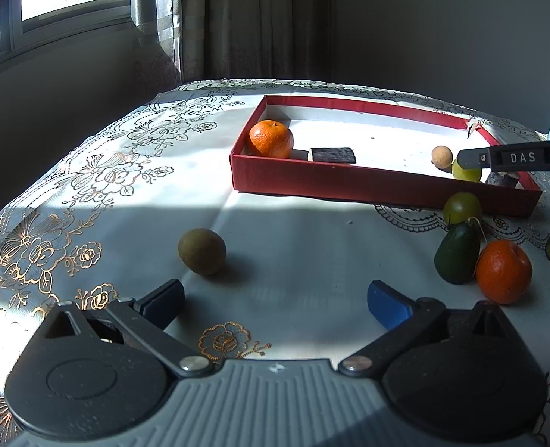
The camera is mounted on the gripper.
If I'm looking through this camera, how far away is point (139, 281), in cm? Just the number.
15.7

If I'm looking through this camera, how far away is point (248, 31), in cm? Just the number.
69.1

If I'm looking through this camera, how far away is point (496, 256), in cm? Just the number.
13.1

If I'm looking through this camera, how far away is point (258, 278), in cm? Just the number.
16.3

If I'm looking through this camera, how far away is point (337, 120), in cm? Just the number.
34.8

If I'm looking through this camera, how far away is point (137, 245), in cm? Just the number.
18.2

